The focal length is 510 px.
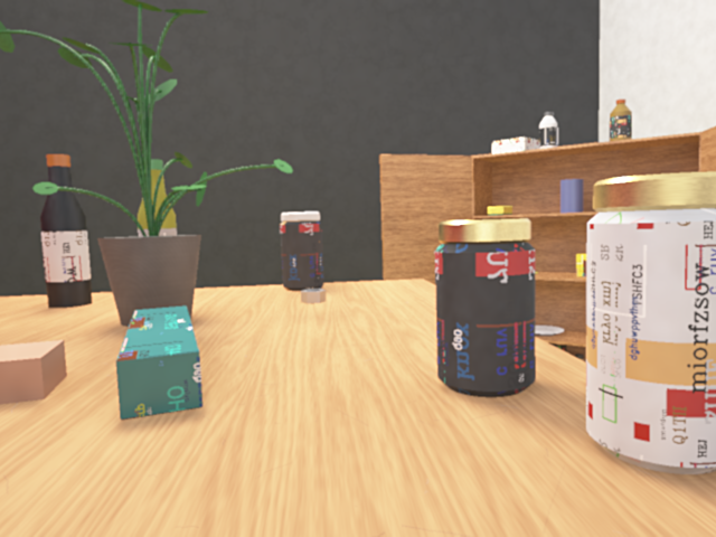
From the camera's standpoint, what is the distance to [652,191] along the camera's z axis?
0.689 ft

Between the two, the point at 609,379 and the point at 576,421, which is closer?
the point at 609,379

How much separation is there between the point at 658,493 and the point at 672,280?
87mm

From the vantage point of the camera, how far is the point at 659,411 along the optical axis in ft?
0.700

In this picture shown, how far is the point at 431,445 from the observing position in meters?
0.257

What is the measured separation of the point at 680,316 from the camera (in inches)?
8.14

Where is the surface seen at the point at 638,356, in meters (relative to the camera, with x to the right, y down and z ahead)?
(0.122, 0.038, 0.217)

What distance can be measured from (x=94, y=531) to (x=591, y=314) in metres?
0.230

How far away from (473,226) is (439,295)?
53 mm

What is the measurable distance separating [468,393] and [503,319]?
0.178 ft

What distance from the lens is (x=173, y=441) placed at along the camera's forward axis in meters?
0.277

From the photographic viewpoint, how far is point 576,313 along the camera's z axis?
188.1 cm

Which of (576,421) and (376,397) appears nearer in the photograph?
(576,421)

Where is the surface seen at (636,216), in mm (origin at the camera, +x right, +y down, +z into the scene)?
(120, -22, 215)

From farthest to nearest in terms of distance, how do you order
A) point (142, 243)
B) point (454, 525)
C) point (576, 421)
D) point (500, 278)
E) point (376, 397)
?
point (142, 243)
point (376, 397)
point (500, 278)
point (576, 421)
point (454, 525)

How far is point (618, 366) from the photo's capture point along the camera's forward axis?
22.4 centimetres

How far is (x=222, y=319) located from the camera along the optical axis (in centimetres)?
64.0

